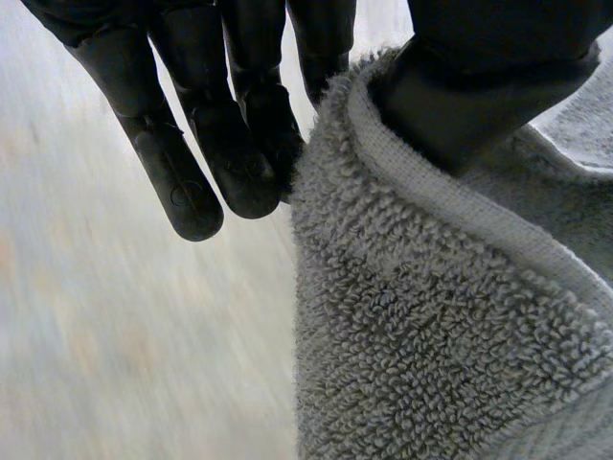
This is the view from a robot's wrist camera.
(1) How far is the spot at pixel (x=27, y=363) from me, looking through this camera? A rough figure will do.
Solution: Roughly 43 centimetres from the viewpoint.
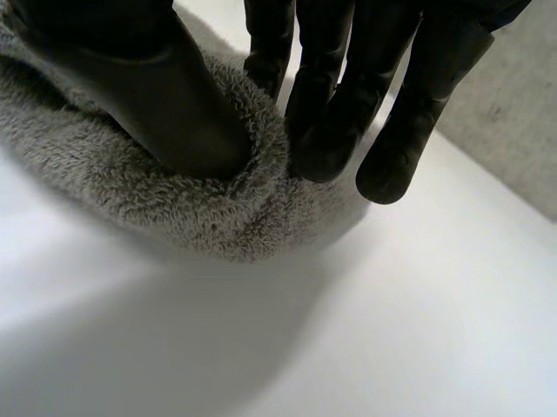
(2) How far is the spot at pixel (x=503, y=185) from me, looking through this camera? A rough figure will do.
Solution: Roughly 53 centimetres from the viewpoint.
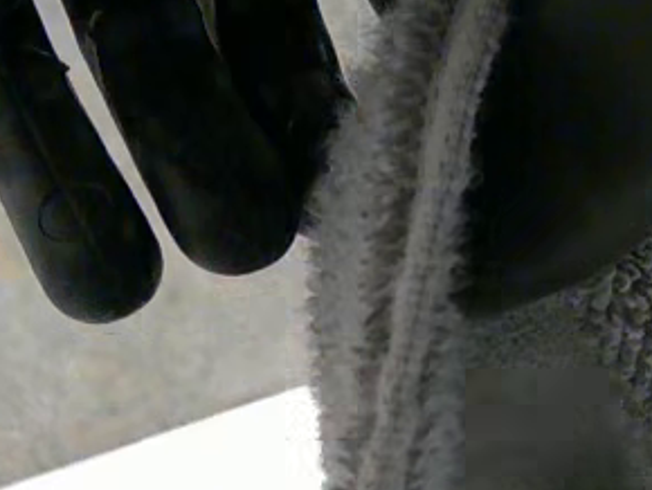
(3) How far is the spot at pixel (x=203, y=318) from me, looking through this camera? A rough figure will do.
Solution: Roughly 68 centimetres from the viewpoint.
